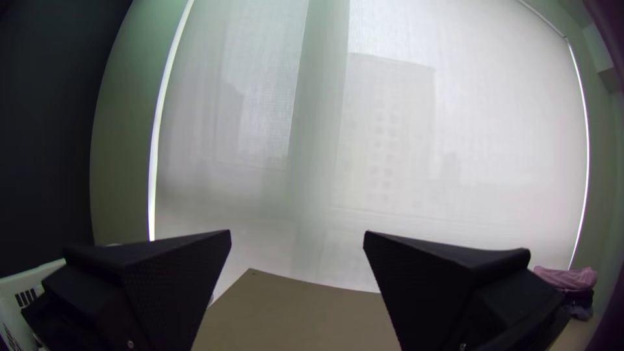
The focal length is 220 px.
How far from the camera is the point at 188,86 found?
0.626m

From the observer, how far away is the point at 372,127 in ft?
1.733

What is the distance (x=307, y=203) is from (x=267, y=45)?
0.467 metres

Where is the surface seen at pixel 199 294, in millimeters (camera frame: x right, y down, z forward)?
(-37, 44, 72)

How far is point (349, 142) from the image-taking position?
541mm

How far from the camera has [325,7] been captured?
0.527 metres

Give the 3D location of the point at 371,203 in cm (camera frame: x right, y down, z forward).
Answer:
(18.8, 5.8, 53.7)

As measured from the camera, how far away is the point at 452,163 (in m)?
0.489

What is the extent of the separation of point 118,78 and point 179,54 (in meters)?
0.396

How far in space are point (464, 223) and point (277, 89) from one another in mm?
639

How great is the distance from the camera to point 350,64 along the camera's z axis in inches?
20.81

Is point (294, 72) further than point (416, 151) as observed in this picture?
Yes

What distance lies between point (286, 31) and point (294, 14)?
0.071 metres

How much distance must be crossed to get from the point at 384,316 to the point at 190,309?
0.484 metres

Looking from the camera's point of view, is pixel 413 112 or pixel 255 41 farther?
pixel 255 41

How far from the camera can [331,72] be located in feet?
1.771

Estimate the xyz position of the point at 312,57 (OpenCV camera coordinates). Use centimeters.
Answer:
(4.5, -33.3, 54.6)

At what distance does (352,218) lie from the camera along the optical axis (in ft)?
1.798

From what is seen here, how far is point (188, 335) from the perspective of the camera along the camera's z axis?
0.199ft

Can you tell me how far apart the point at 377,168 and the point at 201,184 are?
1.634 feet
